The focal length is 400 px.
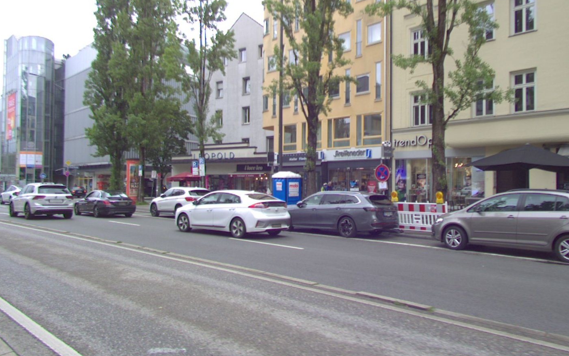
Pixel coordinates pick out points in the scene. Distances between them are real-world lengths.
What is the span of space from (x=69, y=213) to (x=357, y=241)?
537 inches

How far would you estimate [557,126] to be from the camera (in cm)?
1749

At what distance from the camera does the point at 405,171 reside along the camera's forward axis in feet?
78.6

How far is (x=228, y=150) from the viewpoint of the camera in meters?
41.5

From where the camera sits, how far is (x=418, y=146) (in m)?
23.3

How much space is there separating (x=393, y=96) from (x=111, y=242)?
19.2 meters

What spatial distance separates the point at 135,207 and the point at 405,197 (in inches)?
596

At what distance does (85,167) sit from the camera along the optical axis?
60.4 meters

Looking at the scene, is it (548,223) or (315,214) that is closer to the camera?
(548,223)

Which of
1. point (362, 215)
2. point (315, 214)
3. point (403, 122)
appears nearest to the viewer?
point (362, 215)

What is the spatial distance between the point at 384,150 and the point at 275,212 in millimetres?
13612

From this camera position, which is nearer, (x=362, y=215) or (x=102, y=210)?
(x=362, y=215)

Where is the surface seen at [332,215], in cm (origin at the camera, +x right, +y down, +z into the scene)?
(160, 120, 1323)

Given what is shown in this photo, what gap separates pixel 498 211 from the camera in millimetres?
9597

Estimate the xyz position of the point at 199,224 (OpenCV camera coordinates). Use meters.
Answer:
(-2.77, 1.49, 13.39)

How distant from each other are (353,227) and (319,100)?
28.7 ft

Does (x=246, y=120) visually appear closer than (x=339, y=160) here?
No

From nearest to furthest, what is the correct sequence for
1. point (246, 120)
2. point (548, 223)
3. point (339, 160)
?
point (548, 223) → point (339, 160) → point (246, 120)

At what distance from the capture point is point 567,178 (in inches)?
711

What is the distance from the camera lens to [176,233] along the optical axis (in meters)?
13.9

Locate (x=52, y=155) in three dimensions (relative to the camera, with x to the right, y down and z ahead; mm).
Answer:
(-35932, -3438, 64769)

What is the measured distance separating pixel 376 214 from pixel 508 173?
466 inches

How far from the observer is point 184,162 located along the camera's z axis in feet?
146
